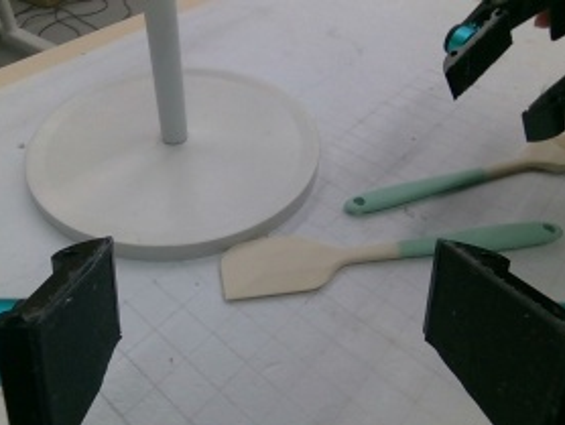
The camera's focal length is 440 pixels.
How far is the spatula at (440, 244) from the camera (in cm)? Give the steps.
True size ~ 20.7 cm
Edges: (222, 272), (559, 230)
Apparent size = sqrt((559 - 222)**2 + (272 - 230)**2) = 340 px
Distance from the camera = focal length * true size / apparent size = 440 * 20.7 / 340 = 26.8 cm
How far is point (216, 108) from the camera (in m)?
0.34
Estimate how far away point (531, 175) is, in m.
0.31
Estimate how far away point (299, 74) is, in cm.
40.2
